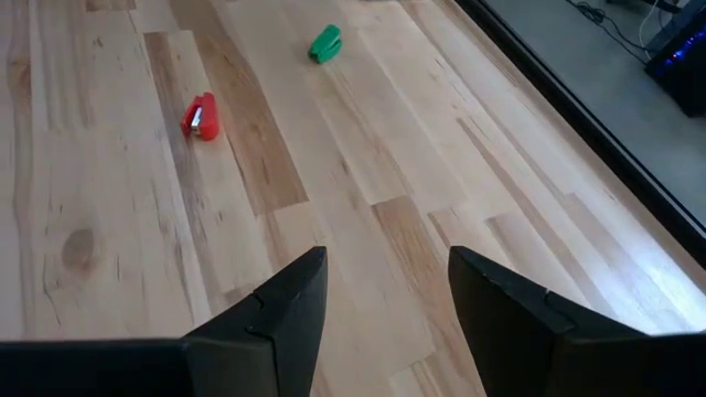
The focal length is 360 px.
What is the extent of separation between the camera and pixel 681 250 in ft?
1.099

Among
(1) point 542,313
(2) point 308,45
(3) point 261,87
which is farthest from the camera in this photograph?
(2) point 308,45

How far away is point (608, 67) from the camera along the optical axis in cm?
227.2

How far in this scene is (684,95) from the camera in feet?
7.062

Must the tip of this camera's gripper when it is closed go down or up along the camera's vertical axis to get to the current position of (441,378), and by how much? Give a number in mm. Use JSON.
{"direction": "down", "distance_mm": 98}

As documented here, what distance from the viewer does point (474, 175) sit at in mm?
333

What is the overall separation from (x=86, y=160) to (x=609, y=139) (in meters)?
0.485

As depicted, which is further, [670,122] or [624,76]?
[624,76]

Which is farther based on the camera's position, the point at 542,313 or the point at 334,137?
the point at 334,137

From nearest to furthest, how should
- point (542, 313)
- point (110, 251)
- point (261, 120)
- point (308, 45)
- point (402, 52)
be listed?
point (542, 313) < point (110, 251) < point (261, 120) < point (308, 45) < point (402, 52)

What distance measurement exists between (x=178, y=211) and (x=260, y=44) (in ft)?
0.683

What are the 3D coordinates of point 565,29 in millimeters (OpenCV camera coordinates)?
(1403, -1158, 2429)

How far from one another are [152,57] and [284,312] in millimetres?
353

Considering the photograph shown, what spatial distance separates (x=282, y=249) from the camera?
255 mm

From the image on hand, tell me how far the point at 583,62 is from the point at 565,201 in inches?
95.15

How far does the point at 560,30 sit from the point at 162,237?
2.889 m

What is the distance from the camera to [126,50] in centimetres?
32.7

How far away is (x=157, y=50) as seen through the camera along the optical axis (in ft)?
1.101

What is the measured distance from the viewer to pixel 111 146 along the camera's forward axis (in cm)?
27.1

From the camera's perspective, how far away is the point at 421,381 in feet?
0.741

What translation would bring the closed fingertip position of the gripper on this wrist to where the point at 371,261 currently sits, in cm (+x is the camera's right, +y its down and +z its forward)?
(-0.3, 2.8, 15.4)

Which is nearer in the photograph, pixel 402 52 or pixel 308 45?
pixel 308 45

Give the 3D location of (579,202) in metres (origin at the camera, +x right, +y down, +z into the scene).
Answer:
(0.211, 0.004, 0.342)

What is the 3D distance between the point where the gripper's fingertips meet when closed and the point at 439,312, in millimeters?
163

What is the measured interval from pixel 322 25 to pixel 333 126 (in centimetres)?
15.7

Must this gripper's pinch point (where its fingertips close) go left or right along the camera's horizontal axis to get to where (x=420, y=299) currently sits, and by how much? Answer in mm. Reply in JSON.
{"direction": "right", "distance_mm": 33}

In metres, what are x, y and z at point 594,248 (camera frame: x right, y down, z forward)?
(0.207, 0.045, 0.314)
